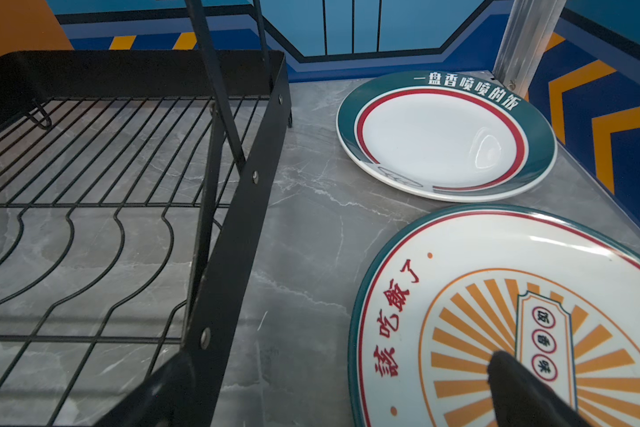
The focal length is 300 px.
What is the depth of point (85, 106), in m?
0.353
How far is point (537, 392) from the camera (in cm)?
7.6
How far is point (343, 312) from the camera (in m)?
0.192
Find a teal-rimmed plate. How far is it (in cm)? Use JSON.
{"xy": [443, 135], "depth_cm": 30.9}
